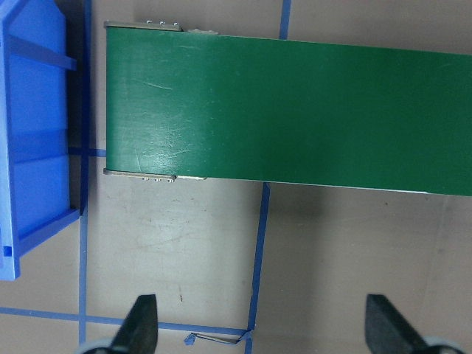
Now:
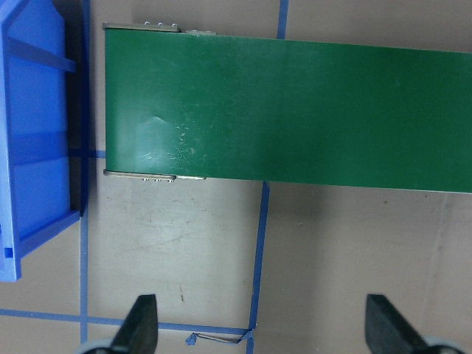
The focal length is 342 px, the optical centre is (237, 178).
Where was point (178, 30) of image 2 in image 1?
[180, 29]
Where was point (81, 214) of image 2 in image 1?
[81, 213]
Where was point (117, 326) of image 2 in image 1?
[117, 325]
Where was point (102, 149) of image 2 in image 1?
[103, 148]
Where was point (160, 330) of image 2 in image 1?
[159, 329]
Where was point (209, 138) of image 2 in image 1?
[210, 138]
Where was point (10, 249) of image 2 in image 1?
[9, 248]
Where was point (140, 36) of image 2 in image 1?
[142, 35]
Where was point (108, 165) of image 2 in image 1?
[109, 164]
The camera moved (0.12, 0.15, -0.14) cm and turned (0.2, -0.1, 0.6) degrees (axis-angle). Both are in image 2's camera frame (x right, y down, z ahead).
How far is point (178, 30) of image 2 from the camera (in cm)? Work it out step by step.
Match in image 1: (180, 29)
Lens distortion: small
With the camera's turn undone = (180, 29) rotated by (-0.2, 0.1, -0.6) degrees = (179, 31)
Shift in x = 179 − 178 = 1 px, too small to triangulate
Estimated depth ≈ 35.5 cm
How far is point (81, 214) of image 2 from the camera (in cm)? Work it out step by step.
Match in image 1: (81, 213)
Lens distortion: small
With the camera's turn undone = (81, 213) rotated by (-0.2, 0.1, -0.6) degrees = (82, 216)
Shift in y = 216 − 214 = 2 px, too small to triangulate
Estimated depth ≈ 45.9 cm
